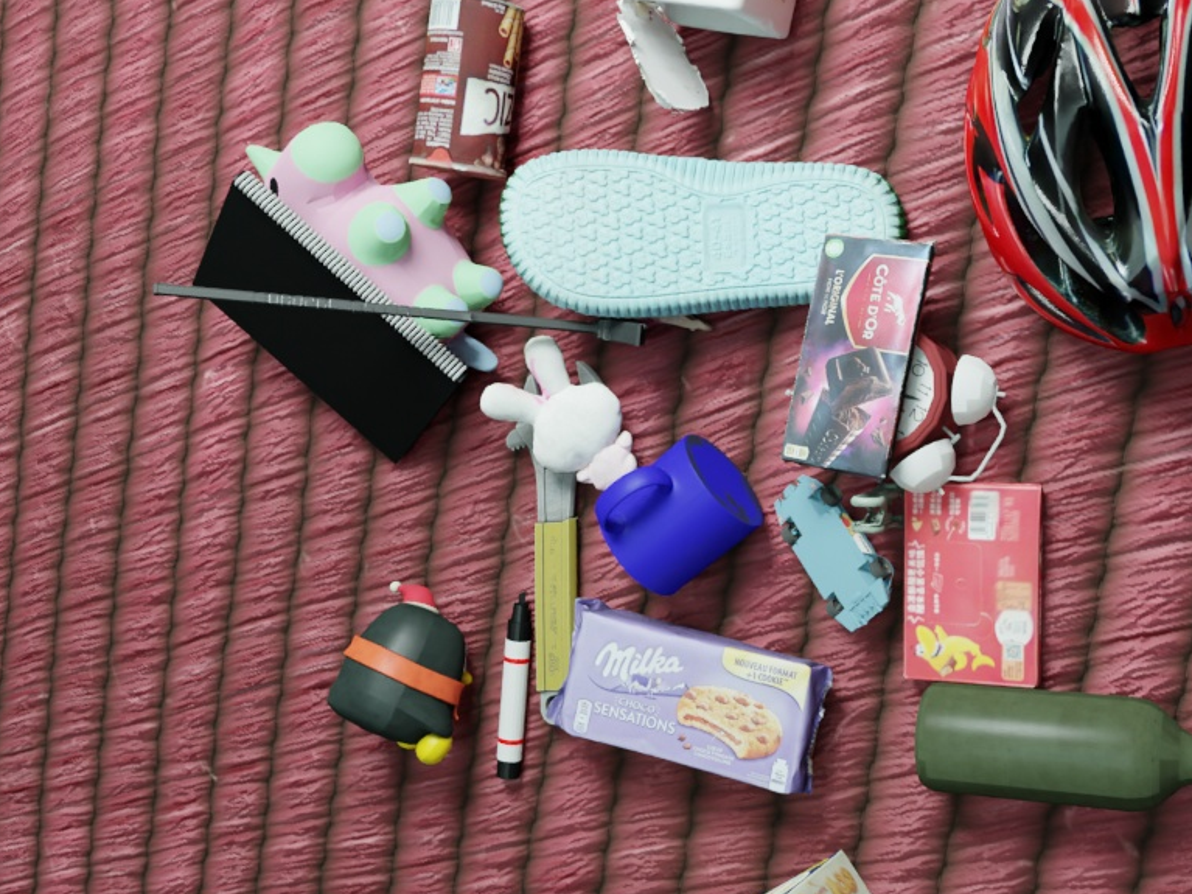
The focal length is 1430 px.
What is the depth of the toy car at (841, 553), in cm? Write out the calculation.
Opposite edges: (784, 488), (879, 613)
Actual size parallel to the image plane: about 10.7 cm
Size in the image = sqrt((879 - 784)^2 + (613 - 488)^2) = 157 px
Distance = focal length * actual size / size in the image = 1430 * 10.7 / 157 = 97.5 cm
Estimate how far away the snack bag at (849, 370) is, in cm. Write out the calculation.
Opposite edges: (878, 239), (831, 469)
Actual size parallel to the image plane: about 15.0 cm
Size in the image = sqrt((878 - 831)^2 + (469 - 239)^2) = 235 px
Distance = focal length * actual size / size in the image = 1430 * 15.0 / 235 = 91.3 cm
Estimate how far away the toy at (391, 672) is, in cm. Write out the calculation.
Opposite edges: (430, 590), (354, 724)
Actual size parallel to the image plane: about 11.7 cm
Size in the image = sqrt((430 - 354)^2 + (724 - 590)^2) = 154 px
Distance = focal length * actual size / size in the image = 1430 * 11.7 / 154 = 108.6 cm
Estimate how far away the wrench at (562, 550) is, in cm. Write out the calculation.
Opposite edges: (576, 362), (544, 696)
Actual size parallel to the image plane: about 25.1 cm
Size in the image = sqrt((576 - 544)^2 + (696 - 362)^2) = 336 px
Distance = focal length * actual size / size in the image = 1430 * 25.1 / 336 = 106.8 cm
